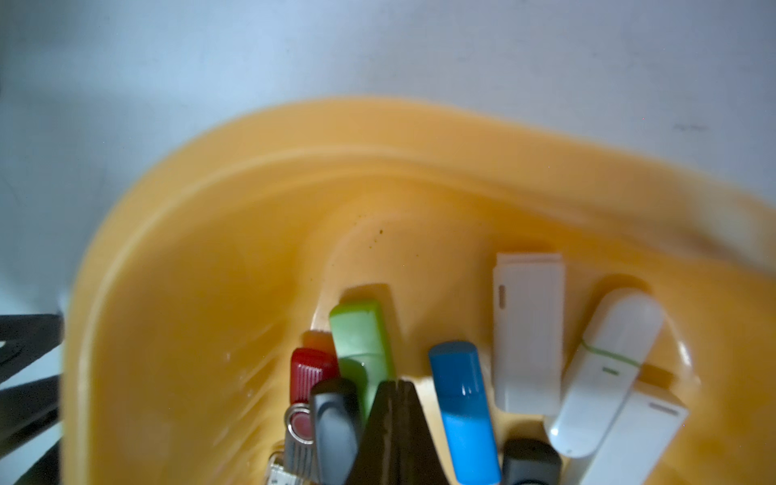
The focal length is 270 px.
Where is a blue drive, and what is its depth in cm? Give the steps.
Pixel: (462, 407)
Endpoints: (442, 419), (488, 409)
Size in pixels = √((488 − 442)² + (419 − 409)²) = 47 px
Real size ≈ 1.6 cm
Depth = focal length × real size ÷ size in pixels = 270 × 1.6 ÷ 47 = 9.2 cm
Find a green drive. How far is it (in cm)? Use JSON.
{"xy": [363, 336], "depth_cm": 9.8}
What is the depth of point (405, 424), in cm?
7.3
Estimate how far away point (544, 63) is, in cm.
7.9
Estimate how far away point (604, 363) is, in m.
0.09
